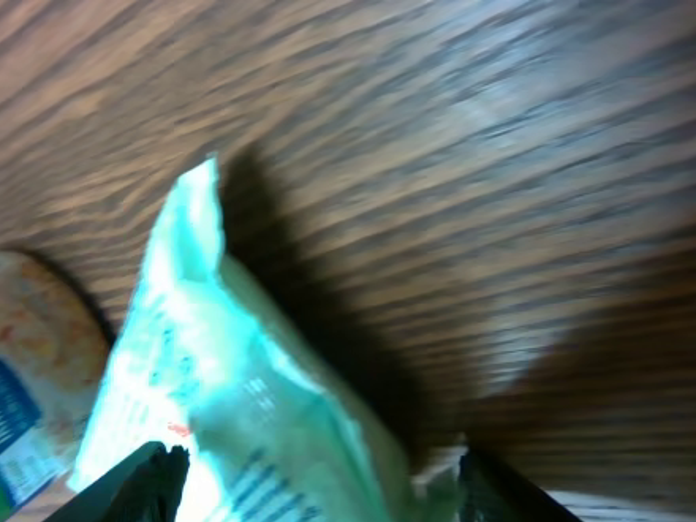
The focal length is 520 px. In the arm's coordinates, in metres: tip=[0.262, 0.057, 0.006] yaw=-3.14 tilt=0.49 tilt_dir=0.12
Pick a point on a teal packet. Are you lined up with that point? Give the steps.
Teal packet: at (302, 499)
Going straight down, the gripper lands at: (320, 471)
Gap right in the picture ≈ 0.001 m
Gap up in the picture ≈ 0.002 m
Picture right, in the arm's axes = (cos(yaw), sin(yaw)) = (cos(-3.14), sin(-3.14)) = (-1.000, -0.002)
Picture up, in the arm's axes = (-sin(yaw), cos(yaw)) = (0.002, -1.000)
Move = gap right * picture right + gap up * picture up = 0.001 * (-1.000, -0.002) + 0.002 * (0.002, -1.000) = (-0.001, -0.002) m
Goal = tip + move = (0.262, 0.057) + (-0.001, -0.002) = (0.261, 0.055) m
Distance to move = sqrt((-0.001)^2 + (-0.002)^2) = 0.002 m
Lined up (within 0.02 m)? 0.002 < 0.02, so yes
